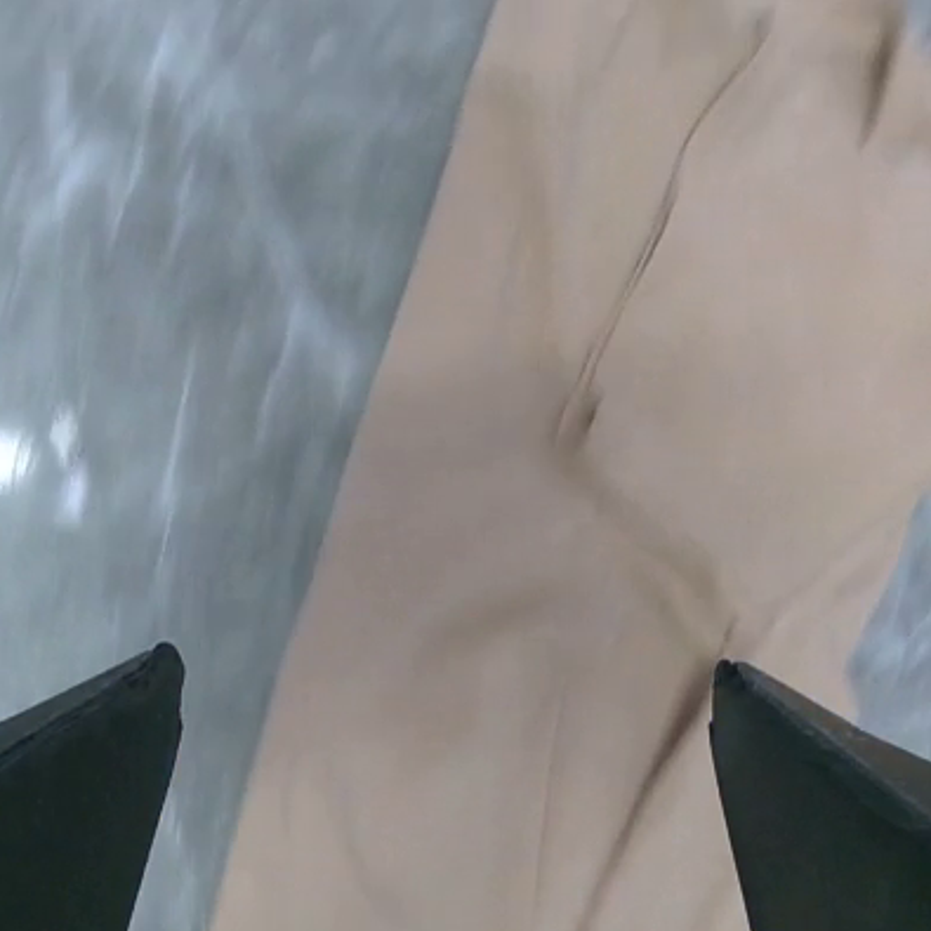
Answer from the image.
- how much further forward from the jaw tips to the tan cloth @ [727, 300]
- 8.5 in
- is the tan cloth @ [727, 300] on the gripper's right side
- yes
